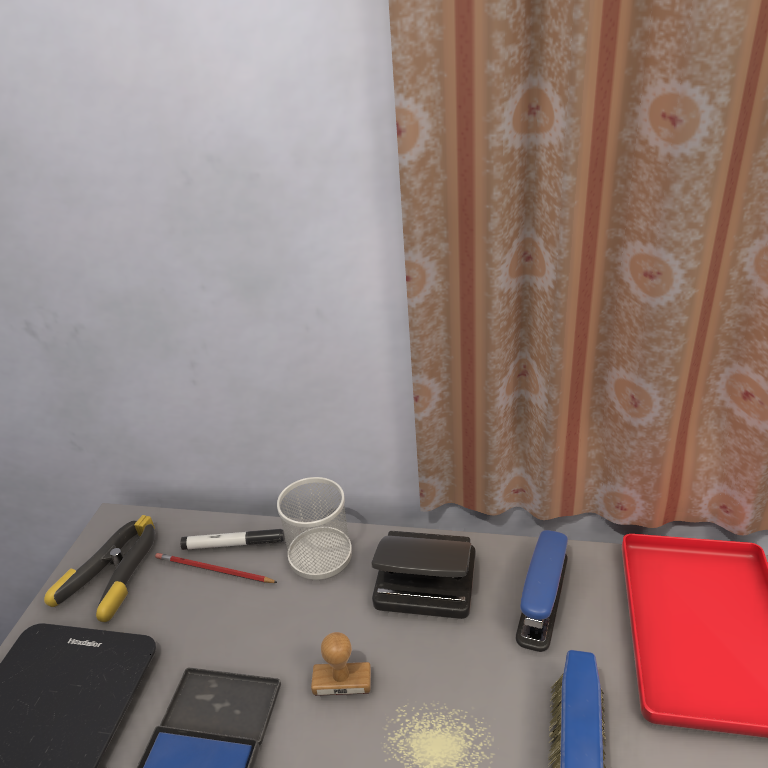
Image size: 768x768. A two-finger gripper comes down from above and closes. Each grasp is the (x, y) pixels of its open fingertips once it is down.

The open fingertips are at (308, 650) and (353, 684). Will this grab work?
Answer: Yes

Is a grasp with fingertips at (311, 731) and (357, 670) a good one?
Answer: No

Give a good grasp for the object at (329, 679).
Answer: [[303, 659], [374, 655]]

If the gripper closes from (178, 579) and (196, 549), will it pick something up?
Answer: No

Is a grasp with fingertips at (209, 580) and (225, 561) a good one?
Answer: Yes

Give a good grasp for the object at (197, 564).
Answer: [[205, 585], [223, 555]]

